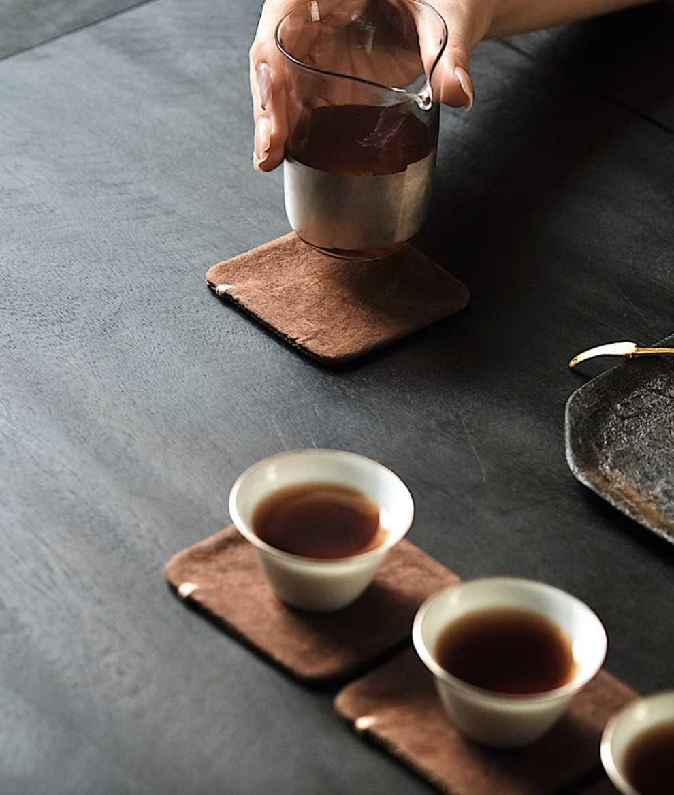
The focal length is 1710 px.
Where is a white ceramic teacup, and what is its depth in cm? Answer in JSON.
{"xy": [497, 706], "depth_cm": 57.9}
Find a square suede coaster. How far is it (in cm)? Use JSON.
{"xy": [298, 630], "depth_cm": 64.2}
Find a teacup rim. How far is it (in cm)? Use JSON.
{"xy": [485, 691], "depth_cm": 59.5}
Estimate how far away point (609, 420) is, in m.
0.748
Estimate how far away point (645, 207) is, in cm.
89.9
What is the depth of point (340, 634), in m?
0.641
